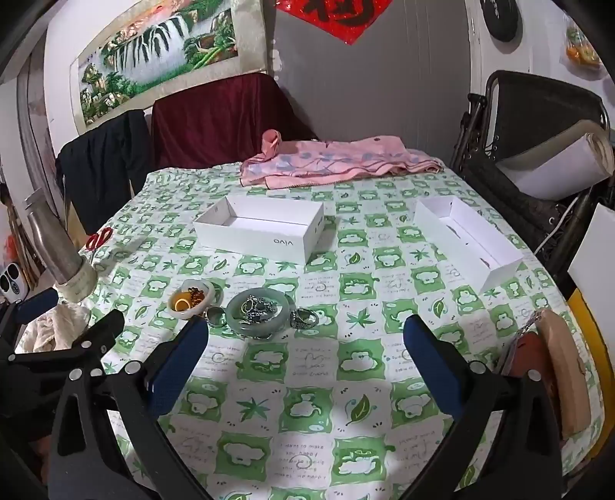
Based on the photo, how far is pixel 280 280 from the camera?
296 mm

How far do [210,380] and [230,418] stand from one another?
0.04m

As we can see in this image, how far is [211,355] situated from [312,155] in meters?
0.59

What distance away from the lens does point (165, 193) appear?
0.58 metres

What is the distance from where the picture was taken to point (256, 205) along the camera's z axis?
0.40 m

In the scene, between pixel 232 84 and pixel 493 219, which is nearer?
pixel 493 219

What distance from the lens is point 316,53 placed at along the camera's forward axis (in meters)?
0.63

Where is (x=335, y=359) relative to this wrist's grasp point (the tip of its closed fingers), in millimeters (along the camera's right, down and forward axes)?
(27, 65, 78)

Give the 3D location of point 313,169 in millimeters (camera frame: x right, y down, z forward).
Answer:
(20, -204, 557)

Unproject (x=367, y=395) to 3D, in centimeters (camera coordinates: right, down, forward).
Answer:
(5.4, 12.6, 17.4)

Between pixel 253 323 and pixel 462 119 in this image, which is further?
pixel 462 119

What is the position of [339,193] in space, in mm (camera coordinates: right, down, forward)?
(70, -119, 470)

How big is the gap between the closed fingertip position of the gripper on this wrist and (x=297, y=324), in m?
0.12

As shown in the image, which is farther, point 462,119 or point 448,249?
point 462,119

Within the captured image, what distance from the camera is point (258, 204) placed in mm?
396

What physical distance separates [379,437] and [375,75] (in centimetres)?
95.9

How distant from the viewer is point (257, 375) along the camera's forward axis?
0.647 ft

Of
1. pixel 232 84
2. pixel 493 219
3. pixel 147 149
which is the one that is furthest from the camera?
pixel 147 149

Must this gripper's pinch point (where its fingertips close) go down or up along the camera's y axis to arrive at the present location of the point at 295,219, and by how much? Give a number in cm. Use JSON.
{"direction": "up", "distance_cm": 8.7}

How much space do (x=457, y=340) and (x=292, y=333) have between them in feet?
0.58

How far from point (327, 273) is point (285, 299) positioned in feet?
0.22

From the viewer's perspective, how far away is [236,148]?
2.177 feet

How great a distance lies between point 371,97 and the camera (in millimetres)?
708

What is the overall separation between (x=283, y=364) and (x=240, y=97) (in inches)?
27.19

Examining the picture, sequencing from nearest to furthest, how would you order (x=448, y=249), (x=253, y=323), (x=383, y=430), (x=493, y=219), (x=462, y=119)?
1. (x=383, y=430)
2. (x=253, y=323)
3. (x=448, y=249)
4. (x=493, y=219)
5. (x=462, y=119)

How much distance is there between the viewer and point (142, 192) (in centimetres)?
63.0

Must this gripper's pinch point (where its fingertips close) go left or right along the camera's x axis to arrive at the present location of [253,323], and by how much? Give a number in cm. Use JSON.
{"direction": "left", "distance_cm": 5.6}
